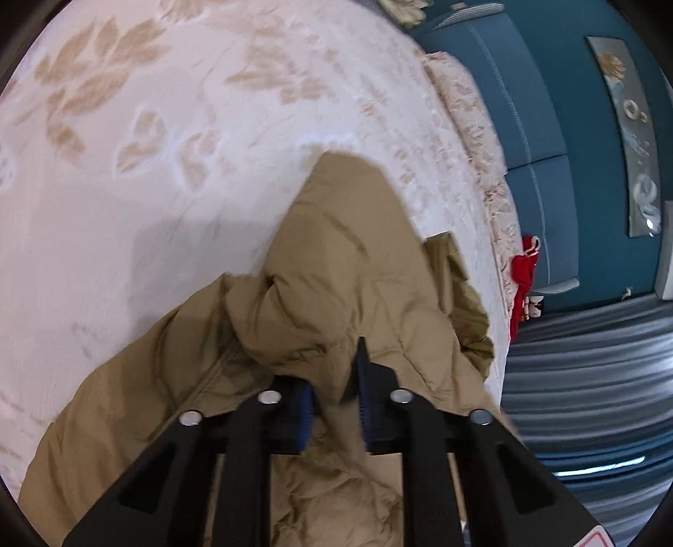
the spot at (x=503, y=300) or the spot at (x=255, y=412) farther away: the spot at (x=503, y=300)
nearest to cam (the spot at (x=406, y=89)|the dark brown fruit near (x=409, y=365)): can't see any dark brown fruit
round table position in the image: no round table visible
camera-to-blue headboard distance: 35 inches
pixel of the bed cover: (x=168, y=168)
